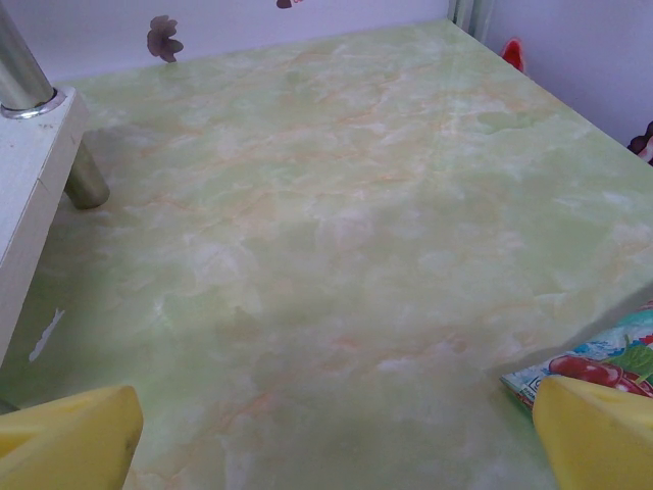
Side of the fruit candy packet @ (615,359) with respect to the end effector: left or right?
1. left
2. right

2

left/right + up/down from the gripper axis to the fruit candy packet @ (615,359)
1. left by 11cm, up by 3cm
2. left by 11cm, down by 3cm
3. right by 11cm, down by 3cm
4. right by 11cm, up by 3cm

3

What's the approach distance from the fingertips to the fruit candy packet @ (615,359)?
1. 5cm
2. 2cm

1

